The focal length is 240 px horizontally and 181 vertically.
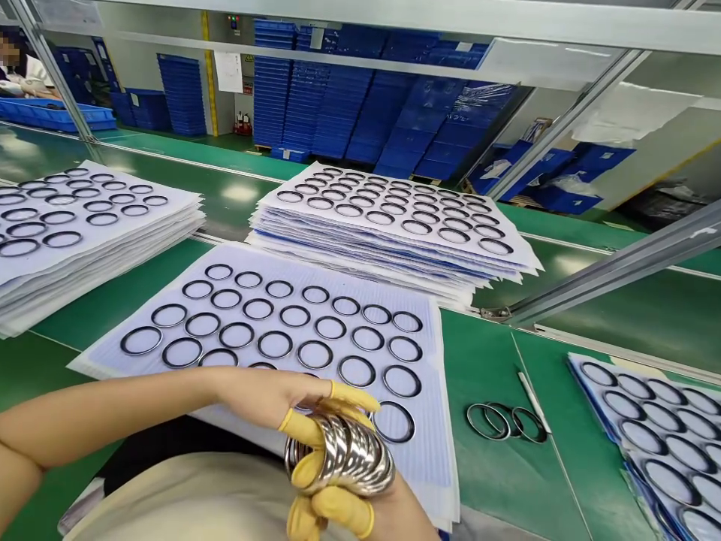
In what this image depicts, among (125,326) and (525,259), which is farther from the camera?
(525,259)

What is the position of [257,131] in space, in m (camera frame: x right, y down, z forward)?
(-1.433, -2.635, 3.027)

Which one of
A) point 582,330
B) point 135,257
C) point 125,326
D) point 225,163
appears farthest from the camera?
point 225,163

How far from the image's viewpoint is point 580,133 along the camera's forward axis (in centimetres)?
85.5

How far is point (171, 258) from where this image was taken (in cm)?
52.0

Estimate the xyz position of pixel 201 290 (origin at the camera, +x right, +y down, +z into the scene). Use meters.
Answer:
(-0.293, 0.051, 0.381)

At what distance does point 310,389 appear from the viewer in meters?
0.203

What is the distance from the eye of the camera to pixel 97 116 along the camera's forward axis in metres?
0.965

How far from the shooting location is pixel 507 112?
12.085 feet

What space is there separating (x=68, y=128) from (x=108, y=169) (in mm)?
1144

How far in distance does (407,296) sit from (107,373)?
1.763ft

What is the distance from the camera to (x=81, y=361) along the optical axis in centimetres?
23.9

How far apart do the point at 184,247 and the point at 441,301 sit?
0.684 m

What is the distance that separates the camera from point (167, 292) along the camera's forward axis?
1.170 ft

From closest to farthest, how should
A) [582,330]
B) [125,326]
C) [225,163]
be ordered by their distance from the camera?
1. [125,326]
2. [582,330]
3. [225,163]

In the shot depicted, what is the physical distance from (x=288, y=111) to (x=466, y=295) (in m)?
4.309

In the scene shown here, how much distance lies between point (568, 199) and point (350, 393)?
193.65 inches

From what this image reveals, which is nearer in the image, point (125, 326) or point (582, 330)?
point (125, 326)

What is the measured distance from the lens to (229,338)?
33.5 centimetres

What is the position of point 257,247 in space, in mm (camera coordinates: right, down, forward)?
(-233, -72, 500)

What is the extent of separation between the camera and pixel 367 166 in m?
3.821

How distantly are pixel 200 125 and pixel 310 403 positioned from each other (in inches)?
215.62
